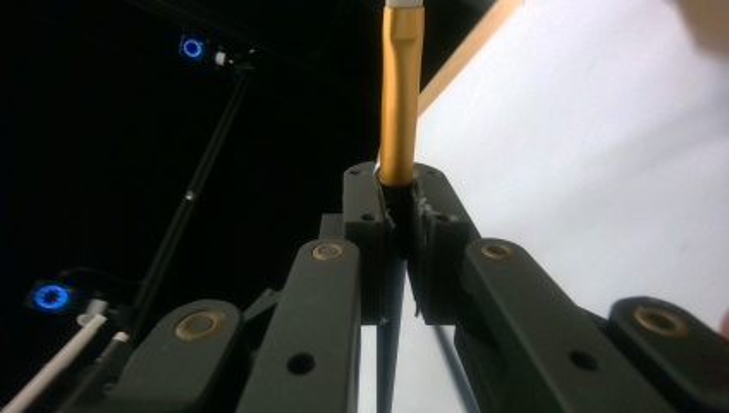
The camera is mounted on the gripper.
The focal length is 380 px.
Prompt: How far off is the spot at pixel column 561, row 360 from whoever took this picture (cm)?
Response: 4.8 centimetres

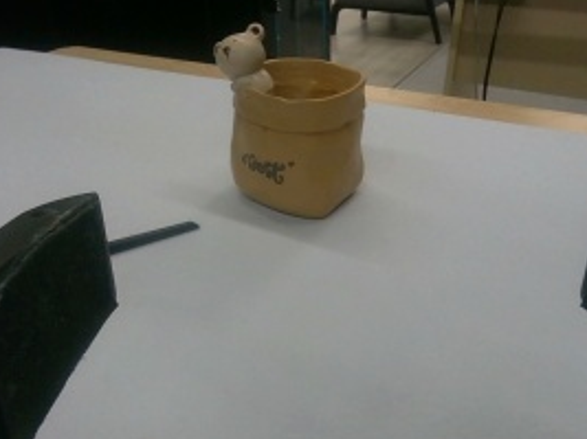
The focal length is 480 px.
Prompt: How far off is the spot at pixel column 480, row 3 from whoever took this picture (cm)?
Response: 138.9 centimetres

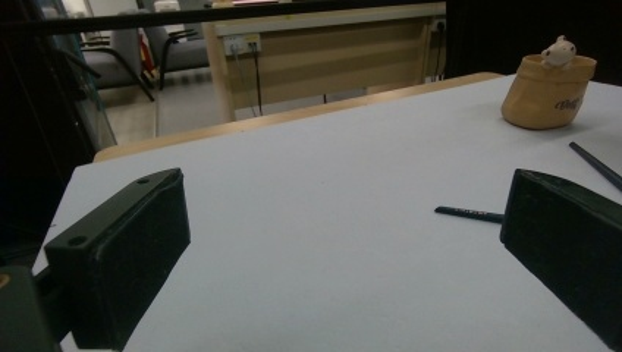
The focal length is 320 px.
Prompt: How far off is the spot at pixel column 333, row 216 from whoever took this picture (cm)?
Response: 26.8 centimetres

